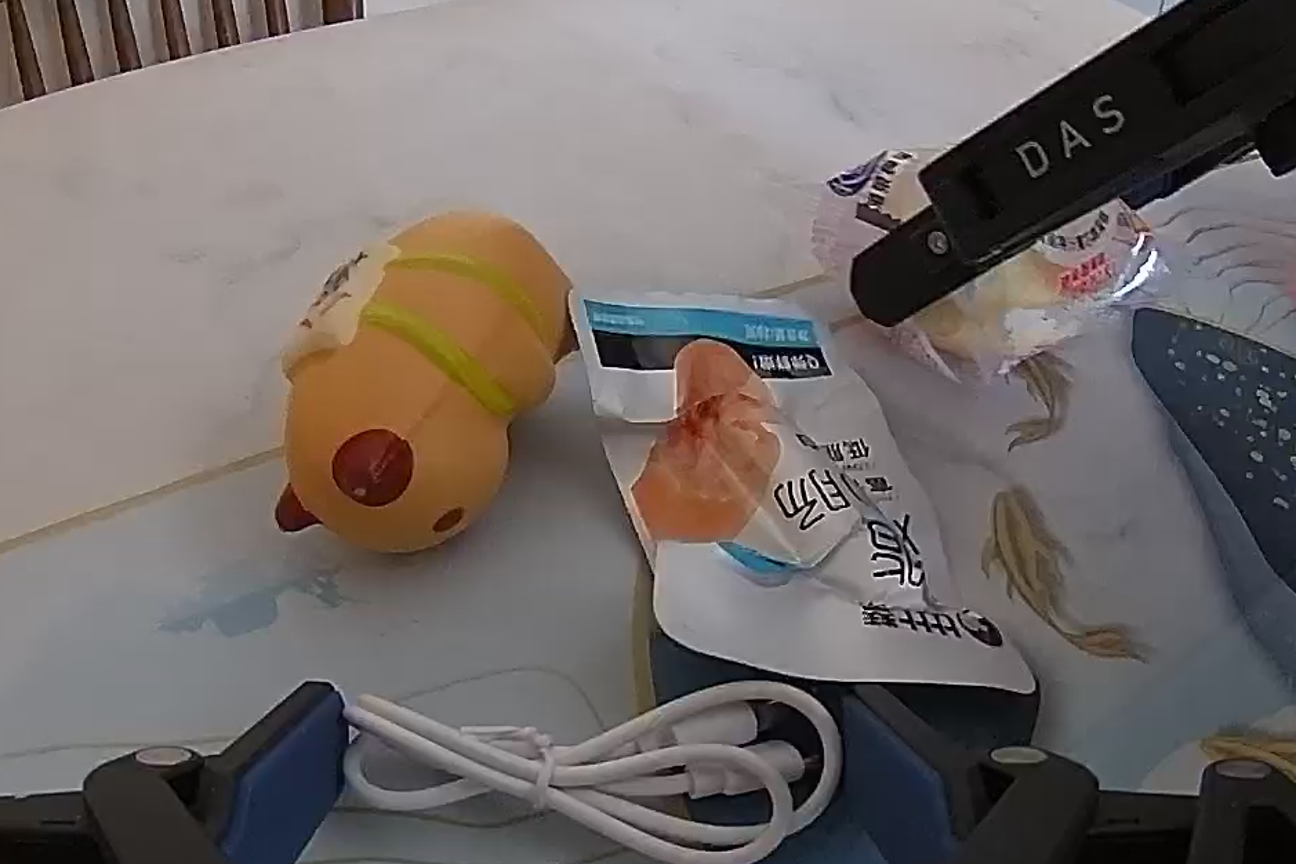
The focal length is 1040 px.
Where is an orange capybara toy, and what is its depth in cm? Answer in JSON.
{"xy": [435, 336], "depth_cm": 18.3}
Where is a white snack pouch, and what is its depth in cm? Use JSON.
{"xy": [780, 515], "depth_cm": 18.7}
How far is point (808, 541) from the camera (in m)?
0.180
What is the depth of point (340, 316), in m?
0.184
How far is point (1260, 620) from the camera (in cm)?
18.4
